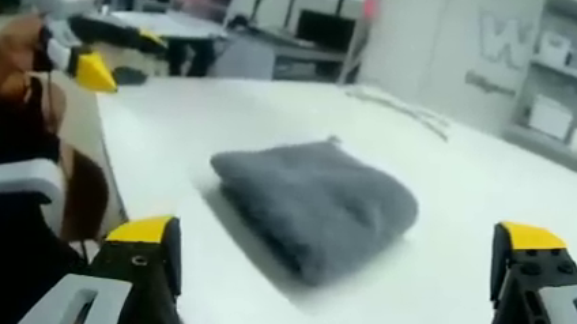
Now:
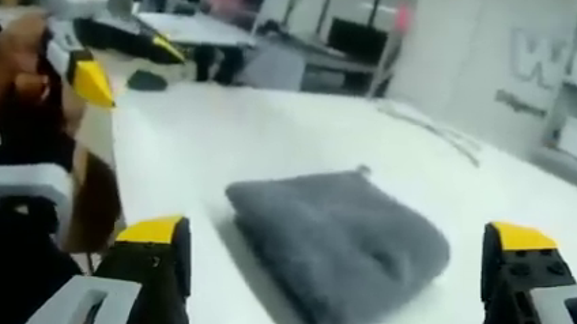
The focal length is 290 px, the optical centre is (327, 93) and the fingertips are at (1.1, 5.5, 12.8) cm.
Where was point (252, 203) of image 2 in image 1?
[236, 170]
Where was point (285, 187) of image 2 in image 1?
[264, 156]
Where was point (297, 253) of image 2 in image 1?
[279, 209]
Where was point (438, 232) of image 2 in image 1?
[406, 189]
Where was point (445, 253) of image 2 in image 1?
[413, 209]
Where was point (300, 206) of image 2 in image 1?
[279, 171]
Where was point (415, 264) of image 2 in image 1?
[385, 214]
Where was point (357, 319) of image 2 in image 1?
[337, 262]
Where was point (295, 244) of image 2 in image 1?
[277, 201]
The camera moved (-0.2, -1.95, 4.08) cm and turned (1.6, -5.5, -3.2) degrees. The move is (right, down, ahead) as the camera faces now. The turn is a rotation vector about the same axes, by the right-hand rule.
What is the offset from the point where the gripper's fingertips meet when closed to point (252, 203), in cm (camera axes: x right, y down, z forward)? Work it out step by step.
Same point in image 1: (236, 170)
Lens distortion: too large to triangulate
Depth by eye ≈ 25.3 cm
Right of the camera ≈ -7.1 cm
Down from the camera ≈ 10.5 cm
From the fingertips = (right, down, depth) − fingertips = (-7.1, 10.5, 25.3) − (1.1, 5.5, 12.8) = (-8.2, 5.0, 12.5) cm
Between the fingers? no
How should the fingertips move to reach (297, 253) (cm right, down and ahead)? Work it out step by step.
Same point in image 1: (279, 209)
Lens distortion: too large to triangulate
Depth by eye ≈ 20.5 cm
Right of the camera ≈ -2.4 cm
Down from the camera ≈ 12.8 cm
From the fingertips = (right, down, depth) − fingertips = (-2.4, 12.8, 20.5) − (1.1, 5.5, 12.8) = (-3.5, 7.3, 7.7) cm
Between the fingers? no
